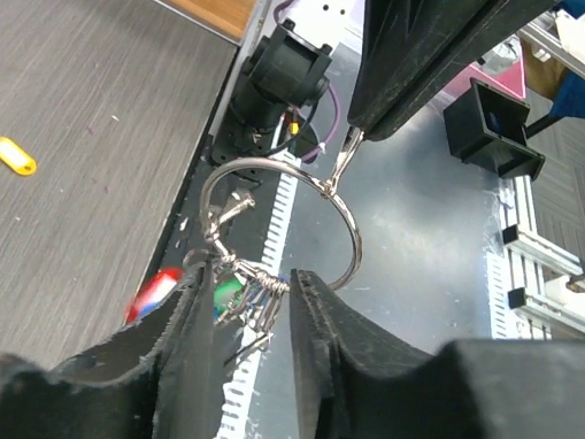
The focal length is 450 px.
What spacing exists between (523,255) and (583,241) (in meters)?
2.152

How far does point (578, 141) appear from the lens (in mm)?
3068

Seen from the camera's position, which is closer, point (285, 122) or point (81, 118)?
point (81, 118)

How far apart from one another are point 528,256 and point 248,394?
544 millimetres

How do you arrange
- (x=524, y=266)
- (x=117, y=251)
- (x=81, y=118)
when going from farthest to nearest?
(x=524, y=266), (x=81, y=118), (x=117, y=251)

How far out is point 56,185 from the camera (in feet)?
1.413

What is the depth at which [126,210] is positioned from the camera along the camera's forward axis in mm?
456

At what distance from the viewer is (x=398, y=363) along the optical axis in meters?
0.071

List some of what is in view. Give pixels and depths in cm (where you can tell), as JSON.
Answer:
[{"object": "silver keyring", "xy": [354, 244]}, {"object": "yellow key", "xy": [8, 154], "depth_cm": 41.6}]

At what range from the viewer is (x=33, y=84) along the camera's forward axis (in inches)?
18.24

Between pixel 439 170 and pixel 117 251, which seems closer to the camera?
pixel 117 251

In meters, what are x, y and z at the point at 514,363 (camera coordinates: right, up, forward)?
(0.017, -0.011, 0.035)

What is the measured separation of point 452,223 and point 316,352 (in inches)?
26.37

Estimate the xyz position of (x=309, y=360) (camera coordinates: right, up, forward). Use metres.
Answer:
(0.003, -0.027, 0.087)

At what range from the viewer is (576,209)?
8.733 ft

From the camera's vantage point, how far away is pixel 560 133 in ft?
9.792

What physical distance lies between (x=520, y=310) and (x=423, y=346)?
0.669 ft

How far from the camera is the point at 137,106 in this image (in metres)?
0.516
